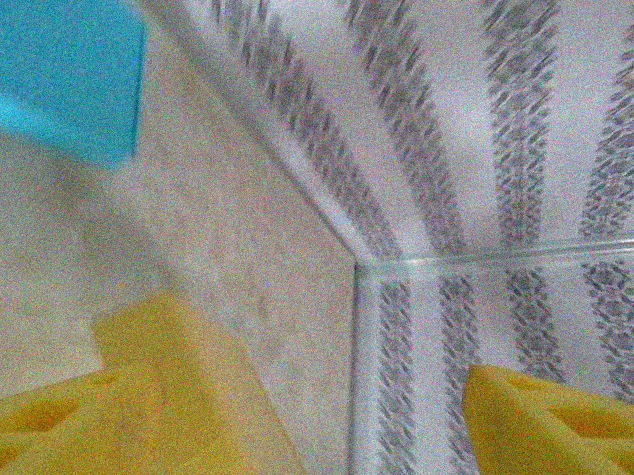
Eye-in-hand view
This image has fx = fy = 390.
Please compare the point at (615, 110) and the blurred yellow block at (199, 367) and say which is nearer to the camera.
the blurred yellow block at (199, 367)

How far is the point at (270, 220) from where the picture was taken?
55.7 cm

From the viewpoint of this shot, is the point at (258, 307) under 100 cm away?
yes

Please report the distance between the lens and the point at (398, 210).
72.5 cm

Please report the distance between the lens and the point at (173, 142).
39.5 cm

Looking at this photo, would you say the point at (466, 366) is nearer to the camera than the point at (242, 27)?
no

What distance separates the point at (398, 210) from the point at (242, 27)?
42.1 cm

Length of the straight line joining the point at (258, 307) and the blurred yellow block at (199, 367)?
36.5 cm

